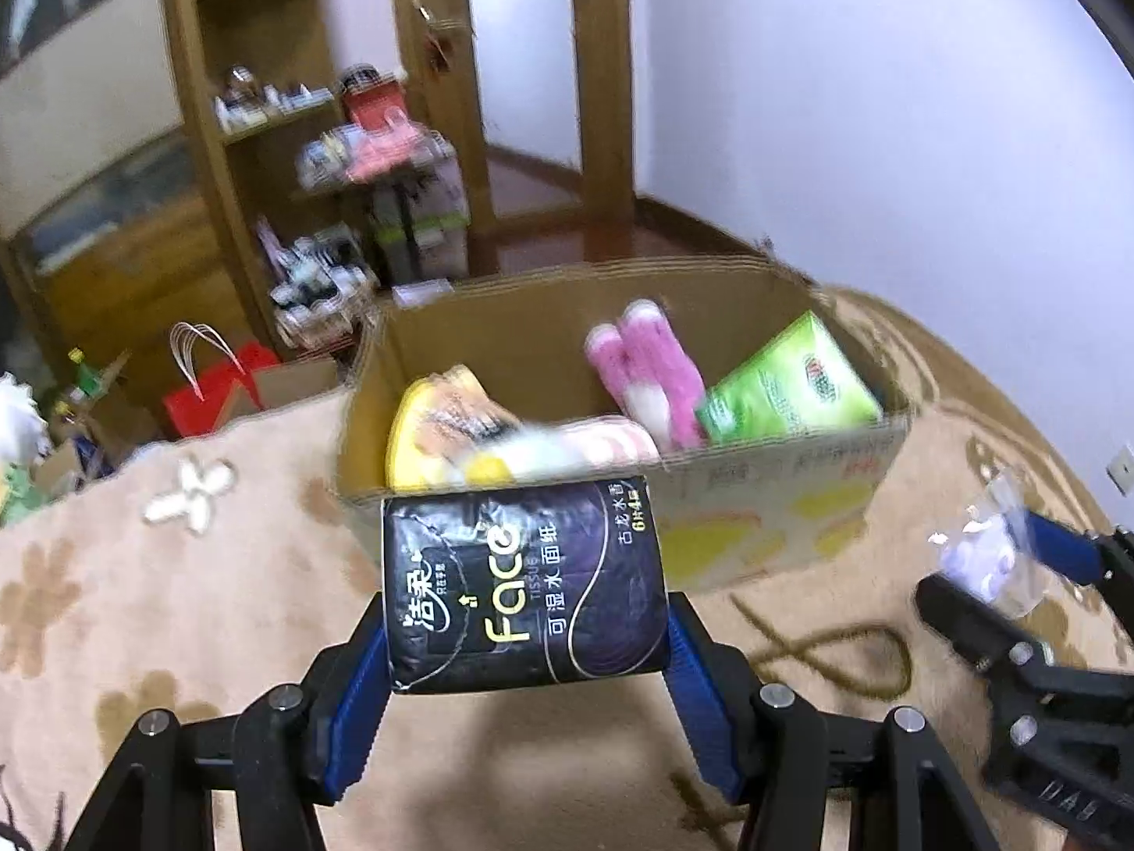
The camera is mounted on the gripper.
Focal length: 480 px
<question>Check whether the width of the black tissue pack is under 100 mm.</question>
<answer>yes</answer>
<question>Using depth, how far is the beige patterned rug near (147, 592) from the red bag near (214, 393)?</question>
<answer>The red bag lies at a distance from the beige patterned rug of about 585 mm.</answer>
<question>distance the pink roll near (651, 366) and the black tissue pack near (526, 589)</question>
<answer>distance from the pink roll to the black tissue pack is roughly 163 mm</answer>
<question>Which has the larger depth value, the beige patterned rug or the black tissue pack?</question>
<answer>Between the beige patterned rug and the black tissue pack, the greater distance from the camera belongs to the beige patterned rug.</answer>
